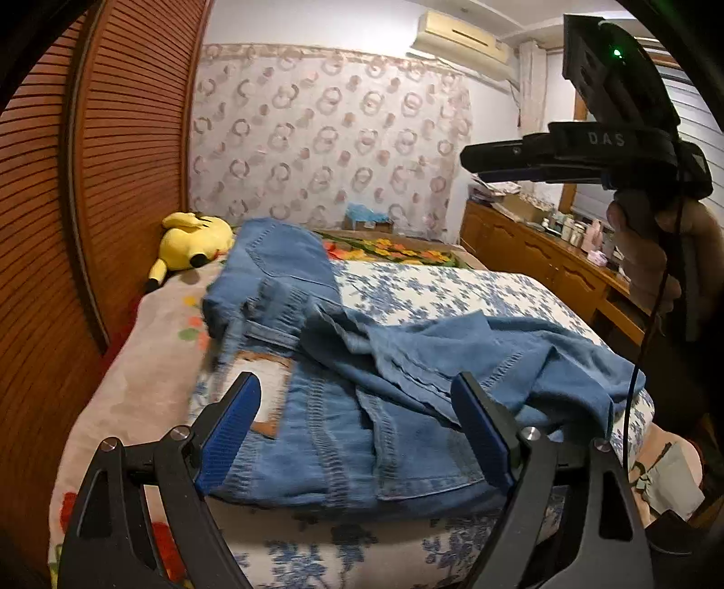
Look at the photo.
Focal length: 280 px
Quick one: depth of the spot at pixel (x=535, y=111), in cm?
147.9
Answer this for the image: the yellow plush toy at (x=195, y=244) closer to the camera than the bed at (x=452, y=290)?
Nope.
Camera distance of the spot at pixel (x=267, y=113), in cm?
157.2
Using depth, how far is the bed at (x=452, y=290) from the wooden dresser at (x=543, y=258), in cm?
141.2
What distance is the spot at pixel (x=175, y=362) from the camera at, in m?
0.528
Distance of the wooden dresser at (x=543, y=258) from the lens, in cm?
143.5
